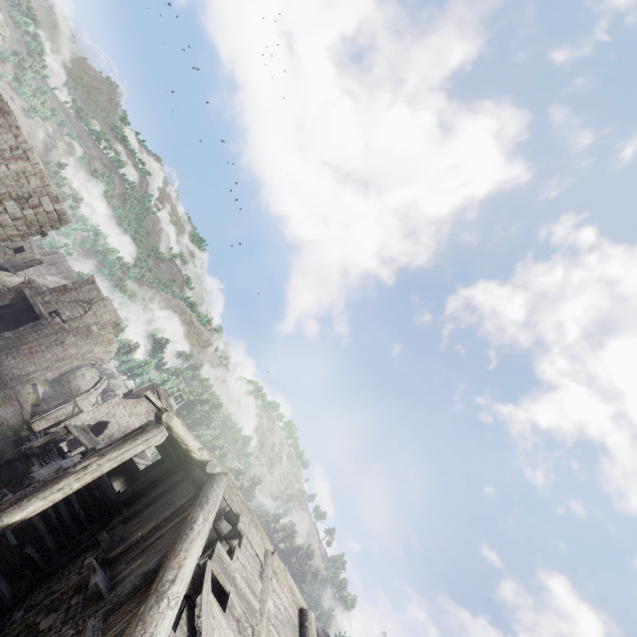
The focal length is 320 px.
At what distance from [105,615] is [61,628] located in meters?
1.29

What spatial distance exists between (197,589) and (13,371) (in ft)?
120

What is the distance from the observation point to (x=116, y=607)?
5.50 m

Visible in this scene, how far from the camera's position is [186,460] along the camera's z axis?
12734 millimetres

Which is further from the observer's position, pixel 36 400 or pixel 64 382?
pixel 64 382

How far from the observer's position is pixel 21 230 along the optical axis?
1462 cm

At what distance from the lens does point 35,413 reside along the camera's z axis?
31.9 metres

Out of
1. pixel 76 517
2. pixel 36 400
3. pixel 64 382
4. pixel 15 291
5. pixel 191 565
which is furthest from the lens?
pixel 64 382

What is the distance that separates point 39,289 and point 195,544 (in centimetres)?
3306

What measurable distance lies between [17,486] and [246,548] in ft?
41.0

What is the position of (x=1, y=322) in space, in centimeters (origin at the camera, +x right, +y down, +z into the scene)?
(-3043, 43, 3058)

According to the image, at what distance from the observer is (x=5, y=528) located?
6863 millimetres

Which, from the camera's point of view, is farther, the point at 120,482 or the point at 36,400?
the point at 36,400

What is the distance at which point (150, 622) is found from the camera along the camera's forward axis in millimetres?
4555

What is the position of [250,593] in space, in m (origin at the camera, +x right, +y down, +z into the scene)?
(-1.56, 6.29, 7.28)

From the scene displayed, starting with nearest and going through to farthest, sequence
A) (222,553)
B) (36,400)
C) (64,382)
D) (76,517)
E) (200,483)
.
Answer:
(222,553) → (200,483) → (76,517) → (36,400) → (64,382)

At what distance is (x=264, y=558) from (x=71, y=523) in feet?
20.8

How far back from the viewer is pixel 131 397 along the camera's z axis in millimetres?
39375

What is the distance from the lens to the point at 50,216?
574 inches

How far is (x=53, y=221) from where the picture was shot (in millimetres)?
15148

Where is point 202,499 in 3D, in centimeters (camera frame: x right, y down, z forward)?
(-286, 445, 785)

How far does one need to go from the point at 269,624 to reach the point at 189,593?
2.99 meters

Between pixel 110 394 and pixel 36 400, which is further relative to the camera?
pixel 110 394
